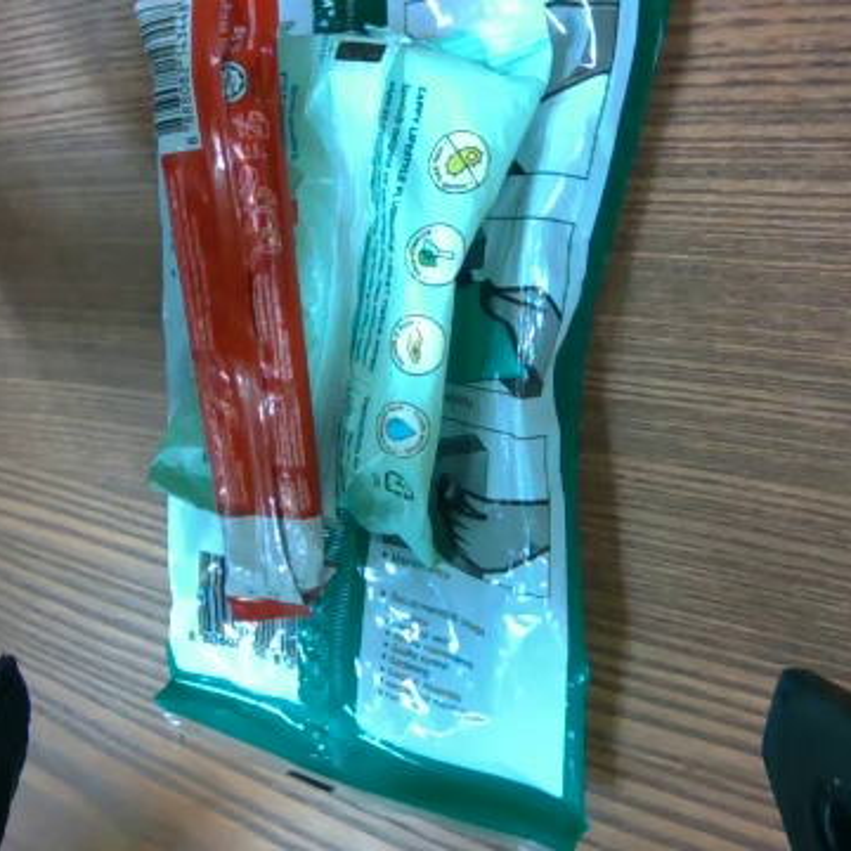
<question>In which direction and by how much should the end effector translate sideways to align with the barcode at column 176, row 72? (Unit: mm) Tell me briefly.</question>
<answer>Probably 46 millimeters to the left.</answer>
<question>left/right distance from the fingertips to the green package at column 412, row 693
(Unit: mm) Tell me briefly.</question>
<answer>About 4 millimeters to the right.</answer>
<question>What is the distance between the camera and the barcode at column 176, row 72? (Unit: mm) Tell me briefly.</question>
<answer>It's roughly 157 millimeters from the lens.</answer>
<question>Tell me the along-axis distance from the gripper's tips to the green package at column 412, row 693. (Unit: mm) Tell me briefly.</question>
<answer>Around 87 millimeters forward.</answer>
<question>In the wrist camera image, does the gripper need to move up or down to point straight at the barcode at column 176, row 72? Tell me briefly.</question>
<answer>I'd say up.</answer>
